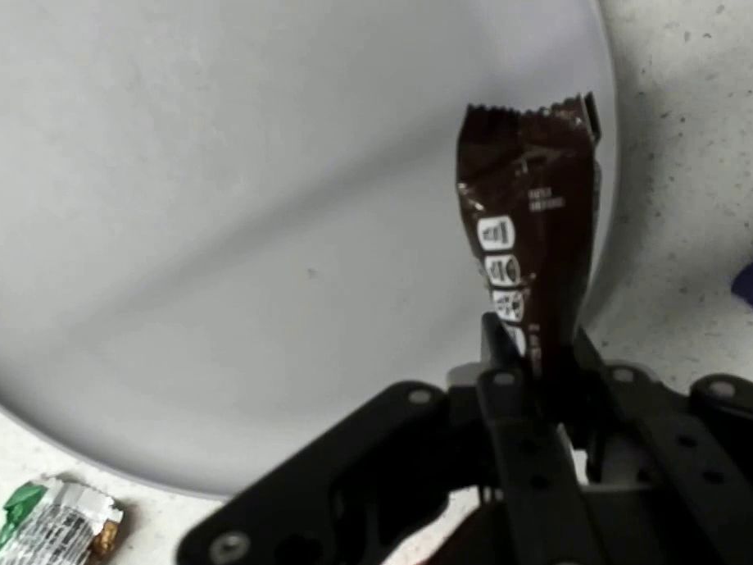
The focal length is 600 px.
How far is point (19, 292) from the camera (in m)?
0.229
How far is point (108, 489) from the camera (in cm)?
27.0
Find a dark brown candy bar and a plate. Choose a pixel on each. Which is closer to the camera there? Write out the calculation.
Dark brown candy bar: at (527, 169), depth ≈ 11.8 cm
Plate: at (184, 263), depth ≈ 22.6 cm
Comparison: 11.8 < 22.6
Closer to the camera: dark brown candy bar
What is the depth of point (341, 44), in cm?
19.7
